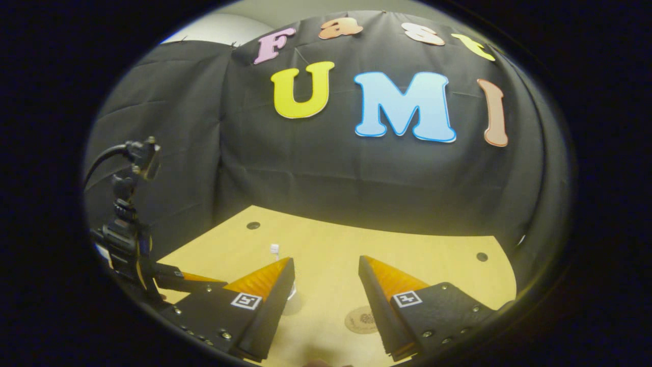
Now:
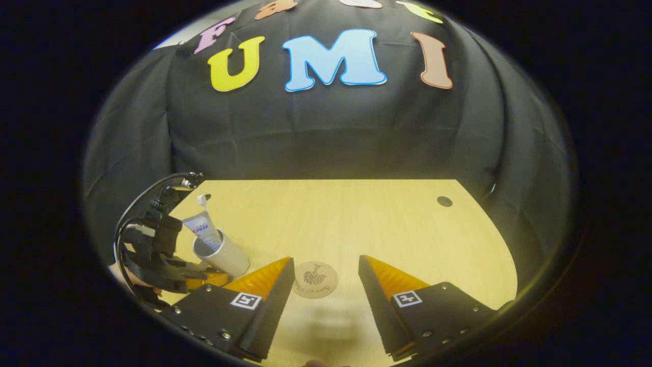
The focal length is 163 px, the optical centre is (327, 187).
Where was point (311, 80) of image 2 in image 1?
[384, 128]
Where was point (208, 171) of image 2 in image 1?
[257, 197]
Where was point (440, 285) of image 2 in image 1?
on the gripper
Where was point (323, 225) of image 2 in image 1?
hidden
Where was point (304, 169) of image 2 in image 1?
[360, 216]
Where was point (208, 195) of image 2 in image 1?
[256, 224]
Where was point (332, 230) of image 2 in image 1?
hidden
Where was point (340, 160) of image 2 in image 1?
[397, 212]
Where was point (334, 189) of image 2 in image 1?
[389, 242]
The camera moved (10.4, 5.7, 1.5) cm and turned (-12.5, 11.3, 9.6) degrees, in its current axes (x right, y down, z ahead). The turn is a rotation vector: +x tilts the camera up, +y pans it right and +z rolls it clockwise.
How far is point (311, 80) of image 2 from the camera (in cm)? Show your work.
Same point in image 1: (384, 128)
Lens distortion: too large to triangulate
Estimated depth ≈ 45.8 cm
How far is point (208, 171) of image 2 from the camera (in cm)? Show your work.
Same point in image 1: (257, 197)
Lens distortion: too large to triangulate
Estimated depth ≈ 69.1 cm
